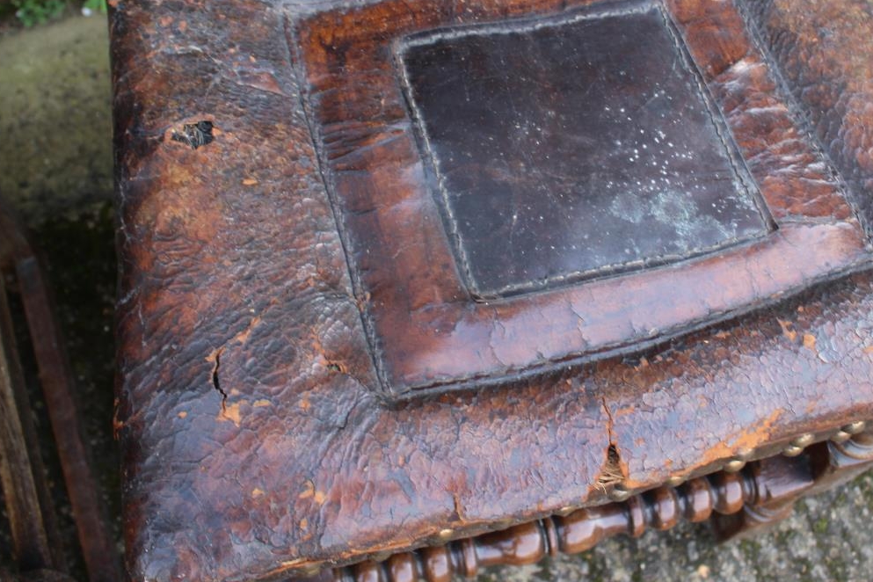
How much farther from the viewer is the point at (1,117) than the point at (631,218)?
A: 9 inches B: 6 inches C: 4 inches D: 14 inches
D
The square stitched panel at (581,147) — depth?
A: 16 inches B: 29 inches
B
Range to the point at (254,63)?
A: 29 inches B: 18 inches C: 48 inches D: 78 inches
A
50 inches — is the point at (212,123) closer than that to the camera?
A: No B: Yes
B
